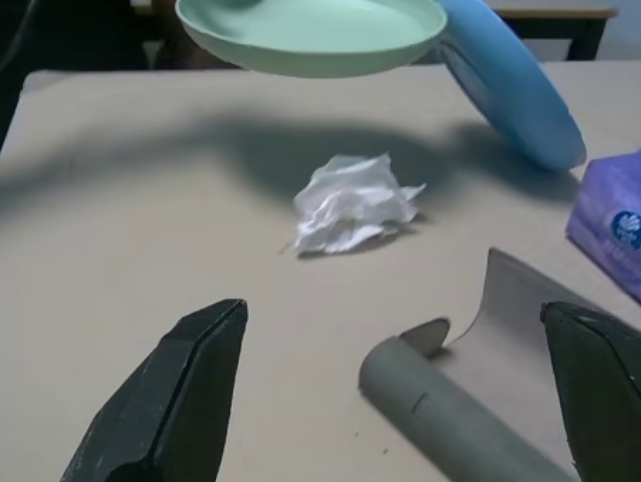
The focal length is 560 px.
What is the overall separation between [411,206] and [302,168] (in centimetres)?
11.8

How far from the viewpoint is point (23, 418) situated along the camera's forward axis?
228mm

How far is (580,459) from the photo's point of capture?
0.098 metres

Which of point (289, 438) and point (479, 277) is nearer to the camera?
point (289, 438)

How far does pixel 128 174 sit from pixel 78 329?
0.588ft

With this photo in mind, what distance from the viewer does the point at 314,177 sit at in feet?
1.161

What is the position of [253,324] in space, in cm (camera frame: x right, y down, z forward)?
(-3.4, 4.3, 29.0)

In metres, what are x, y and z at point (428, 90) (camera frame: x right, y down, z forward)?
(0.130, -0.181, 0.678)

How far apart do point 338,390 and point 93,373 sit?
11.2 centimetres

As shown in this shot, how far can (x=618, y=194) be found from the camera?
0.338 metres

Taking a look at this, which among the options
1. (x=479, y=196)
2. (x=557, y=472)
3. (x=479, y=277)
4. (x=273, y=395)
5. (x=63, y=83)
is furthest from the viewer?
(x=63, y=83)

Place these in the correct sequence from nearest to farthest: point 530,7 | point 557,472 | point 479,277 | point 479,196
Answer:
point 557,472
point 479,277
point 479,196
point 530,7

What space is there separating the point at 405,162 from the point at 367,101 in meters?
0.163

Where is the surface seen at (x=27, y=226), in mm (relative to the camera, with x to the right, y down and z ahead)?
(-182, -9, 352)

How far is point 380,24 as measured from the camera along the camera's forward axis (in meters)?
0.459

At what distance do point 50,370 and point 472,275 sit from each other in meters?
0.238

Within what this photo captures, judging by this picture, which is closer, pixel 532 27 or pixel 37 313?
pixel 37 313

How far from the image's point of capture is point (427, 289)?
0.328 meters

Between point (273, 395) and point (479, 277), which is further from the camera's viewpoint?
point (479, 277)

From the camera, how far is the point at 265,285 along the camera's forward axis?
0.320 m

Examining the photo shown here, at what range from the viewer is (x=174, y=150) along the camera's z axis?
1.544ft

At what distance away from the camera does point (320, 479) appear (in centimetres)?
21.4

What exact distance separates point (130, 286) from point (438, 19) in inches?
11.49
